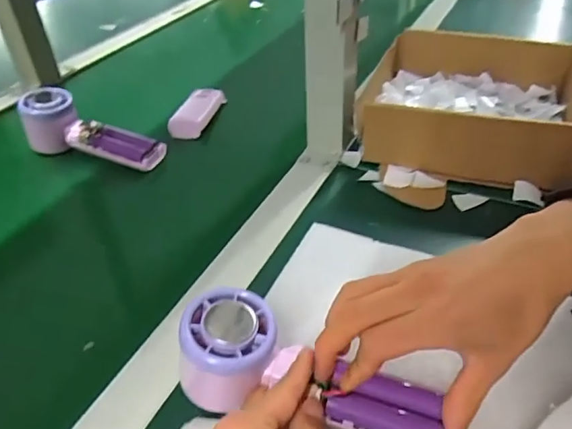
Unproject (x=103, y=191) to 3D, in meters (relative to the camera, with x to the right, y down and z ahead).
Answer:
(-0.281, -0.035, 0.791)

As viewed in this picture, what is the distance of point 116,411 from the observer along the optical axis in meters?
0.326

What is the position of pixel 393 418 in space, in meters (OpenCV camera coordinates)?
(0.061, 0.115, 0.288)

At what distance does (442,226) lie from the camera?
1.489ft

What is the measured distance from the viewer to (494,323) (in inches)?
10.35

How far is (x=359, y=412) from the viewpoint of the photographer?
28.9 centimetres

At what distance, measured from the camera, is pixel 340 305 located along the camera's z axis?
29.8 cm

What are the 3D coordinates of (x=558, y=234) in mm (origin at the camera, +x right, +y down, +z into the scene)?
(159, 12, 295)

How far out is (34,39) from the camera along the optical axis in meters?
0.674

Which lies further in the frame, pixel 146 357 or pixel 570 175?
pixel 570 175

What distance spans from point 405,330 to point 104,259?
654 millimetres

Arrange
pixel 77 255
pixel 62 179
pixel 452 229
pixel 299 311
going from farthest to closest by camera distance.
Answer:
1. pixel 77 255
2. pixel 62 179
3. pixel 452 229
4. pixel 299 311

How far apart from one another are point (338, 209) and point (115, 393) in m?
0.243

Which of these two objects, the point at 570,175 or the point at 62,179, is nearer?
the point at 570,175

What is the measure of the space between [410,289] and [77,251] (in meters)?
0.641

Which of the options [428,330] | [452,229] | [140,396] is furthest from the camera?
[452,229]

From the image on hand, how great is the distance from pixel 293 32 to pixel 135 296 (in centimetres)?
49.9

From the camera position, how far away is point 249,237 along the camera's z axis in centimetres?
46.1

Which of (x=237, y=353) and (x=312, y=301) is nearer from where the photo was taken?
(x=237, y=353)

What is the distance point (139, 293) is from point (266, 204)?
0.456 meters

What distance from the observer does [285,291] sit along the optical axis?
39.5 centimetres

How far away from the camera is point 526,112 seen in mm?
575

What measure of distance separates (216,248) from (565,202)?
701mm
